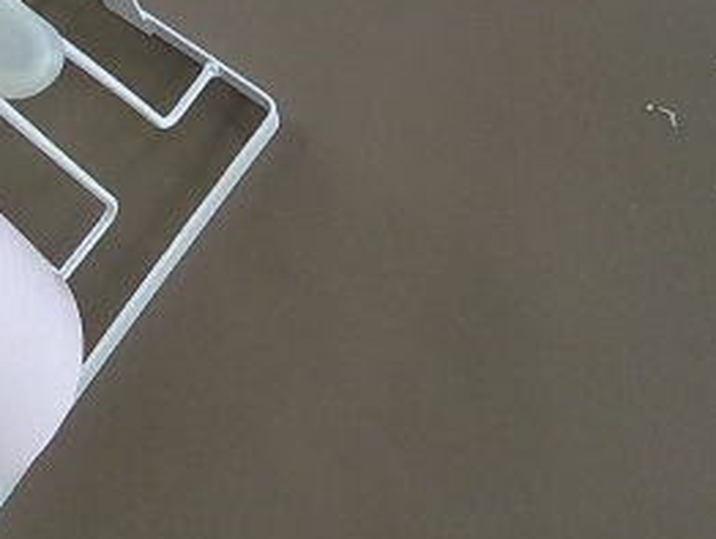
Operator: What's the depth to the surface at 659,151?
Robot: About 16.3 inches
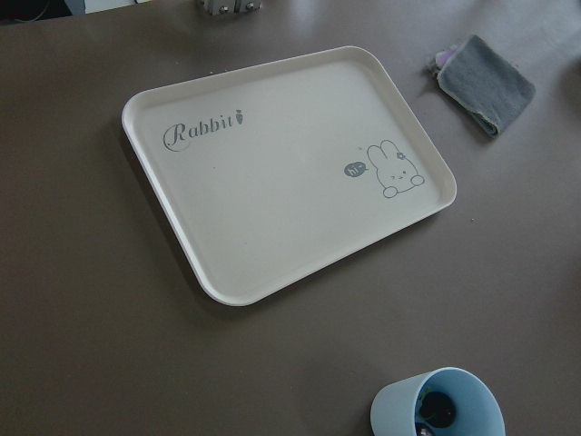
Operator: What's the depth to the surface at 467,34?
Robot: About 23.6 inches
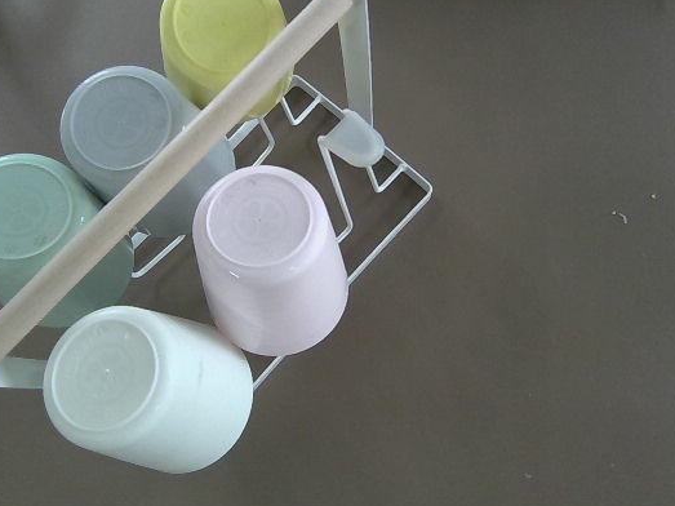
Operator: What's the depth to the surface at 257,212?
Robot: About 9.9 inches
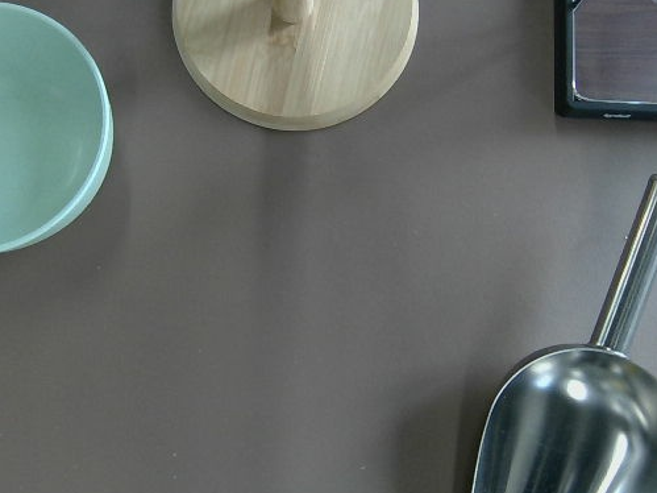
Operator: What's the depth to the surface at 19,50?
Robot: About 13.1 inches
